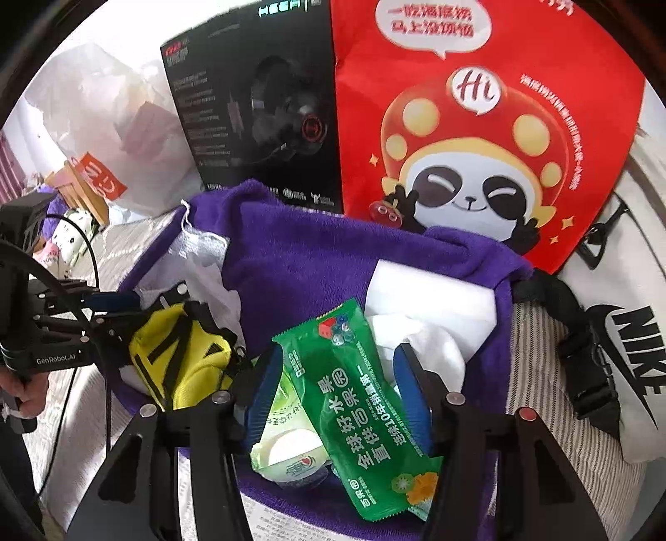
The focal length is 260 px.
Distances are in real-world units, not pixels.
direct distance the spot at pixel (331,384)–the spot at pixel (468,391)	3.7 in
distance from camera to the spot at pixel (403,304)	5.5 in
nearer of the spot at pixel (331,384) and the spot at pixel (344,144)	The spot at pixel (331,384)
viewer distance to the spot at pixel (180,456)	5.2 in
